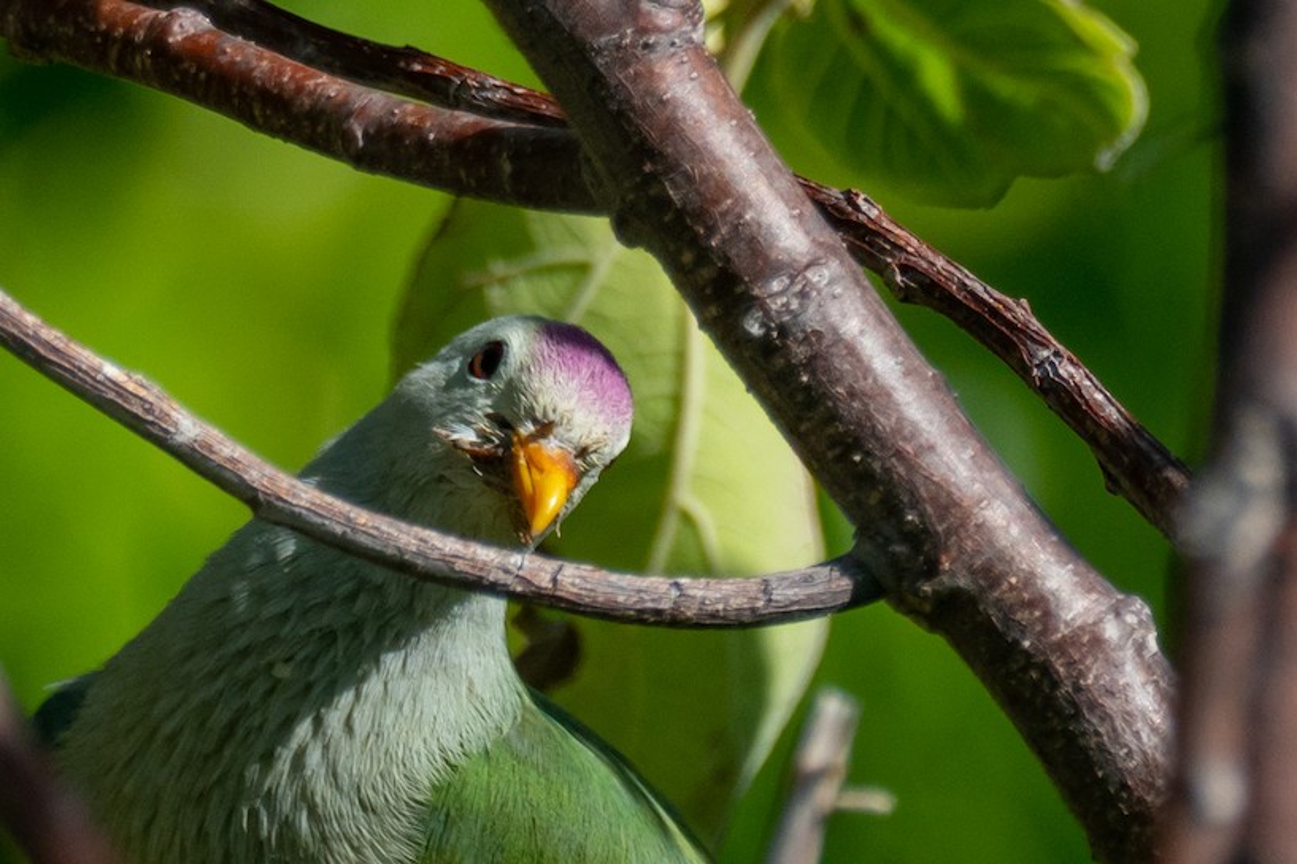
- how far is the bird at (x=396, y=744) from the green leaf at (x=651, y=494) in real life
A) 75 mm B) 41 mm
- A) 75 mm
